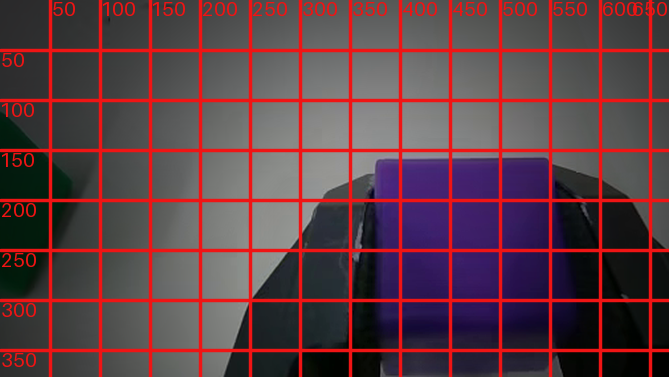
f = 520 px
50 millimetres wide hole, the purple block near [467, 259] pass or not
Yes
